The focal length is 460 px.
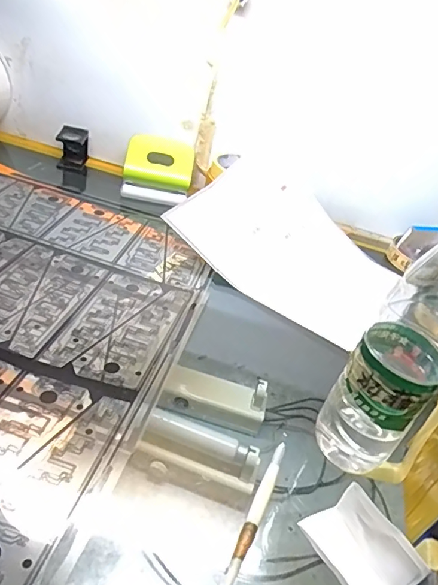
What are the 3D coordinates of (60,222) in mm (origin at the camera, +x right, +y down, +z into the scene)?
(-201, -88, 587)

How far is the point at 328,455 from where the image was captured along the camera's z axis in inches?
15.63

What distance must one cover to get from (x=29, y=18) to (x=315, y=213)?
18.52 inches

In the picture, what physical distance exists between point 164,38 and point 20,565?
2.977 feet

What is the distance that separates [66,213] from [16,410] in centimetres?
32.0

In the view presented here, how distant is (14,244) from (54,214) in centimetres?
8.5

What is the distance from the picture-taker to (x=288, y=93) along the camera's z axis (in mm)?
706

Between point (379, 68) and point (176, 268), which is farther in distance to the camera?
point (379, 68)

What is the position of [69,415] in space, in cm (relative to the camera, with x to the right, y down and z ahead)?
(-11.9, 9.7, 36.7)

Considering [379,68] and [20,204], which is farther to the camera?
[379,68]

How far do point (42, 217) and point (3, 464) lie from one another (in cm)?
35.1

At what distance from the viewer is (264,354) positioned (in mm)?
882

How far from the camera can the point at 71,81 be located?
0.798 metres

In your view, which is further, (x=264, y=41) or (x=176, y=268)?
(x=264, y=41)

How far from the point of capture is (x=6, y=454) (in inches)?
13.05

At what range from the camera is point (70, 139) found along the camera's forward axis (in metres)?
0.726

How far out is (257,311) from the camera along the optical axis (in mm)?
828

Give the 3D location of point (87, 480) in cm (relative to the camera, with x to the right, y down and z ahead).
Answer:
(-9.4, 13.3, 32.9)

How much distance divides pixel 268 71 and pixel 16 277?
18.43 inches

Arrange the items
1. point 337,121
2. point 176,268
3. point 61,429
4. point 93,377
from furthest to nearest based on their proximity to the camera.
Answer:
1. point 337,121
2. point 176,268
3. point 93,377
4. point 61,429

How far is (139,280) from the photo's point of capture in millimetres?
528

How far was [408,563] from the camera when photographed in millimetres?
298

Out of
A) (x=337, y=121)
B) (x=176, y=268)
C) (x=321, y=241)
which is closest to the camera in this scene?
(x=176, y=268)
